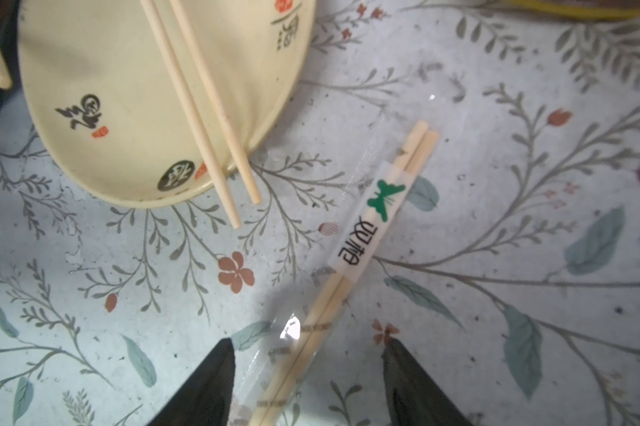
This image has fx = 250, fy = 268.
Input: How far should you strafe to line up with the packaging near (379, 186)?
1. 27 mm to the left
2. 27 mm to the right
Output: 2
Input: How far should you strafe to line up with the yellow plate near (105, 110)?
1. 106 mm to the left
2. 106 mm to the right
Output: 1
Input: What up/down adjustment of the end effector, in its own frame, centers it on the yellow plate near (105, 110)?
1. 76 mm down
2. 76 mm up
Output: 2
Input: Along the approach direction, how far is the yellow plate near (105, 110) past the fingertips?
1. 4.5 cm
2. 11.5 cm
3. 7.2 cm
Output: 3
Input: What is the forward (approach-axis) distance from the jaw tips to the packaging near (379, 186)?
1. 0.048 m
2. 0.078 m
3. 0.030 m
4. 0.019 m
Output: 3
